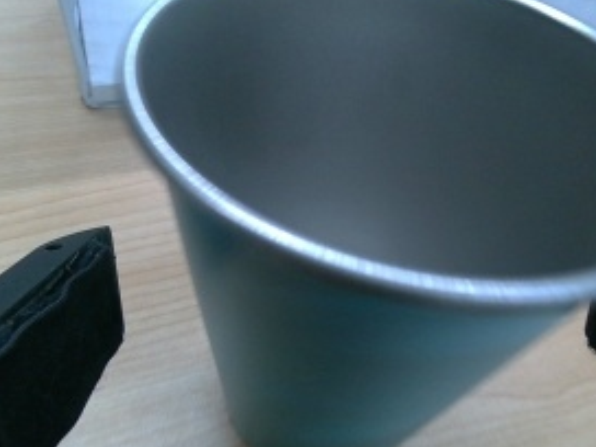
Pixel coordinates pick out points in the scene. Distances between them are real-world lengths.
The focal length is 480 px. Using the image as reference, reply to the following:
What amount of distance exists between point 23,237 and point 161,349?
0.08 metres

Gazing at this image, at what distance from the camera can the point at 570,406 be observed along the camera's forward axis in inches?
6.57

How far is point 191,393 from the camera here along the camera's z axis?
0.512ft

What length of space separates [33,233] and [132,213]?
0.127 feet

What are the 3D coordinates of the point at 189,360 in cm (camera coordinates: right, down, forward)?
(-3.7, 4.7, 16.3)

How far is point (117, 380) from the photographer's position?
0.15 meters

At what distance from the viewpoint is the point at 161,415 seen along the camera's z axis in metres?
0.15

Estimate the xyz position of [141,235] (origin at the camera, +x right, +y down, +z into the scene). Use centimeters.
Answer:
(-6.4, 0.5, 19.7)

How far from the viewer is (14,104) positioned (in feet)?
0.81

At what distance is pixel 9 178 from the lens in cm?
21.3

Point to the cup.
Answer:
(410,237)

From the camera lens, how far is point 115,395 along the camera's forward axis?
0.15m

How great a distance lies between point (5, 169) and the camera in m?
0.22

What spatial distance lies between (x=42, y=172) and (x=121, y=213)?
0.153 feet

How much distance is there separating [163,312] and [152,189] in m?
0.07
